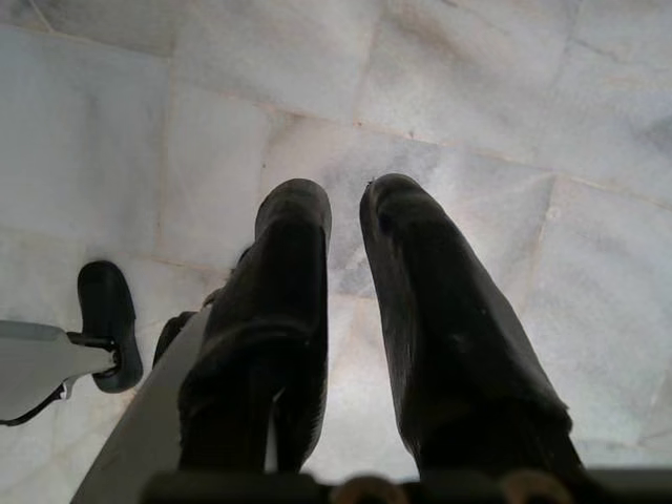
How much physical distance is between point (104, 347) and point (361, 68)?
53.7 cm

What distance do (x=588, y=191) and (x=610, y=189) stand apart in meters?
0.04

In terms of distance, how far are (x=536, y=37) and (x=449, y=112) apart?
0.17 m

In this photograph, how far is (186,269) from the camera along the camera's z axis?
24.89 inches

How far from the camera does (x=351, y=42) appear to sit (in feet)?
2.05

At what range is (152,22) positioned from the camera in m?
0.61

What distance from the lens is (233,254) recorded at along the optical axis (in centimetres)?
63.2

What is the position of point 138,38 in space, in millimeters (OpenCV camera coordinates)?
(-286, -296, 613)

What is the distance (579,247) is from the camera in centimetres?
66.2

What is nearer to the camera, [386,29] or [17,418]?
[17,418]

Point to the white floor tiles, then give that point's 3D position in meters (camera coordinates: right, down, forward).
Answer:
[473,95], at (0.206, -0.223, 0.637)

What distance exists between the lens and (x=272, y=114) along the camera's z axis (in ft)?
2.05

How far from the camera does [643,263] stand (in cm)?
66.7

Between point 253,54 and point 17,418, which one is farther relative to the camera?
point 253,54

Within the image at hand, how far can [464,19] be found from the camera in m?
0.63

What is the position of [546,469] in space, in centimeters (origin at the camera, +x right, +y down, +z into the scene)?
(3.2, 3.4, 6.3)

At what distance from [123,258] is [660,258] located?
2.723 ft
